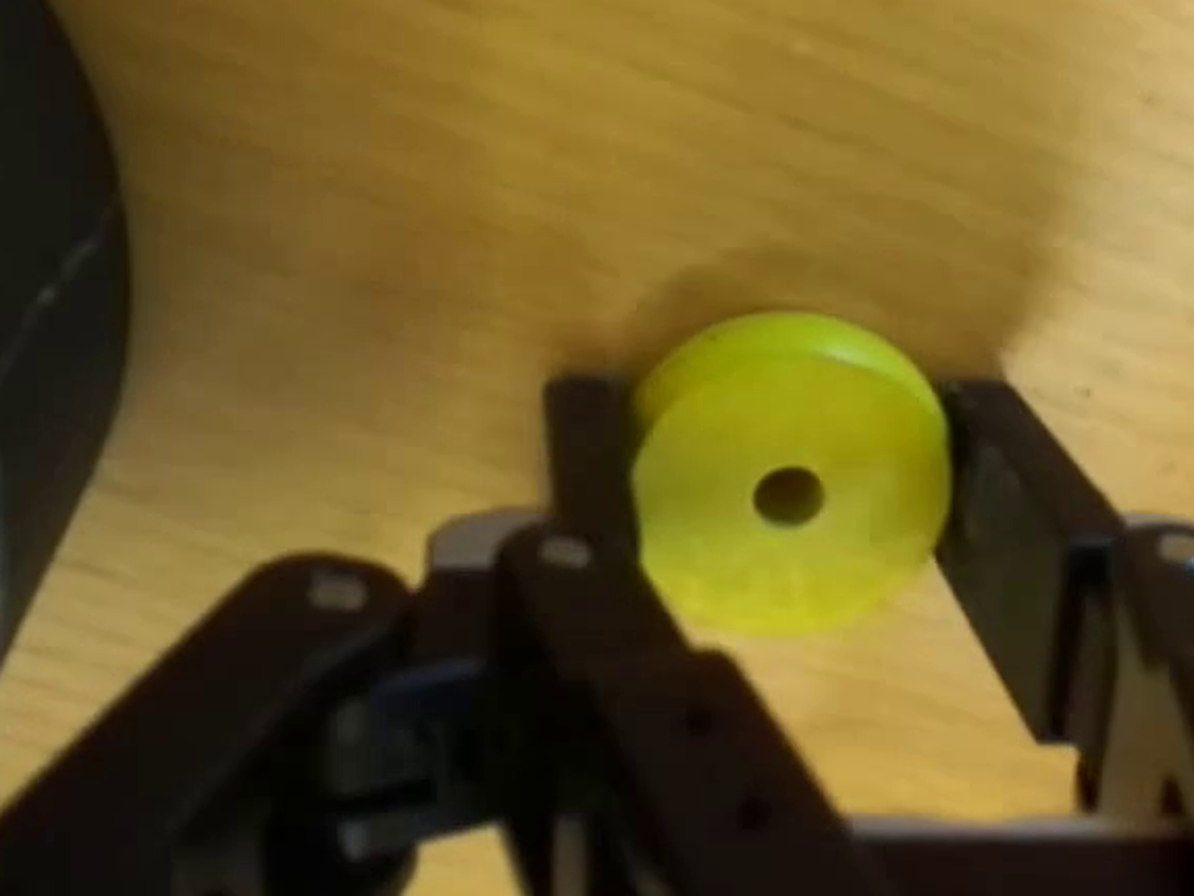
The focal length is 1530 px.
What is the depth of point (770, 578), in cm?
16.5
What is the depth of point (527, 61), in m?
0.153
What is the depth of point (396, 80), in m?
0.154
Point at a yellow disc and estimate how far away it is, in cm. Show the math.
Position in the image: (785, 412)
Edge pixels: (791, 314), (791, 630)
Span in the image = 630 - 314 = 316 px
True span ≈ 3.5 cm
Depth = focal length * true span / span in the image = 1530 * 3.5 / 316 = 16.9 cm
